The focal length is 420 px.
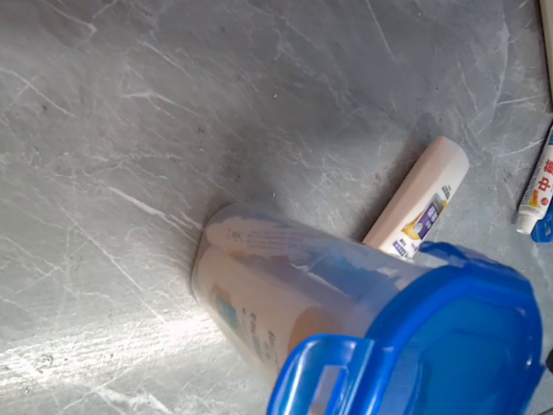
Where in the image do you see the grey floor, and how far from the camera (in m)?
[61, 375], 0.205 m

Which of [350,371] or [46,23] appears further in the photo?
[46,23]

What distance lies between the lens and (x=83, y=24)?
0.188 m

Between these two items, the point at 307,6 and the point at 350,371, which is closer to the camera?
the point at 350,371

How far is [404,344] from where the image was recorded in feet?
0.382

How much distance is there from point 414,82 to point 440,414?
0.718 feet

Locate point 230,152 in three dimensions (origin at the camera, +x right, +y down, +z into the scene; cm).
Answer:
(-2.7, -2.7, 23.7)

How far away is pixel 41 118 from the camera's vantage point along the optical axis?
0.604 ft

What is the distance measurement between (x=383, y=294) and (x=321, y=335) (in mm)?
23

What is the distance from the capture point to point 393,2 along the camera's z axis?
28.1 centimetres

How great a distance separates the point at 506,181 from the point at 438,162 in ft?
0.400

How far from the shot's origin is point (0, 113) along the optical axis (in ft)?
0.575

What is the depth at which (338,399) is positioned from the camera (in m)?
0.114

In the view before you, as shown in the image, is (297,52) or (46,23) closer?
(46,23)

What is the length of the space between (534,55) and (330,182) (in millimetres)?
209

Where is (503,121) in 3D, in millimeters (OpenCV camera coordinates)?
(175, -60, 362)

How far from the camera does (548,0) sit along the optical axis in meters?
0.343

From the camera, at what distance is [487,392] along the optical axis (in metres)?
0.145
